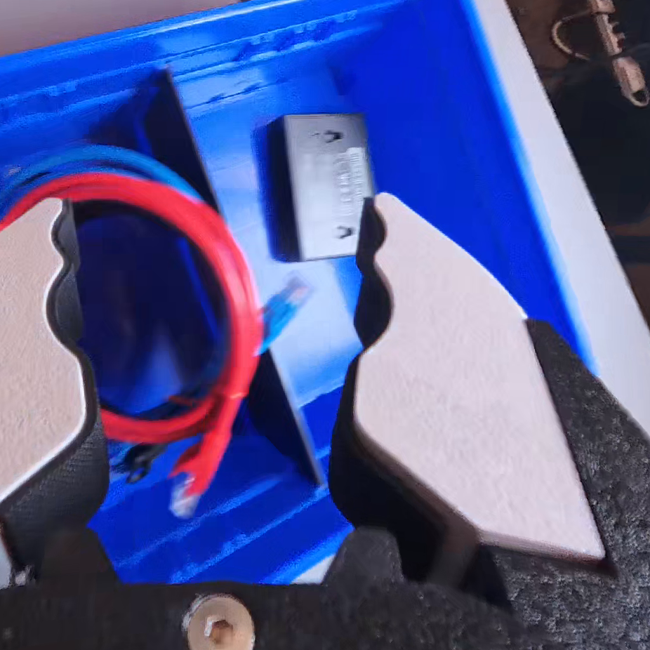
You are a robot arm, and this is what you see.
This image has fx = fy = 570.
1. Measure how far the surface at <387, 10> and the surface at <54, 228> are from each other. Measure in cm. No need to be exact.
Roughly 24cm.
2. Quick check: how far is the surface at <626, 576> from the surface at <420, 79> (cm)? No need to be exact.
Roughly 28cm.
3. Let me know whether the surface at <420, 79> is farther from the camera than 50cm.
No.
4. Camera distance of the surface at <248, 257> (cm)? No need to be exact.
Roughly 32cm.
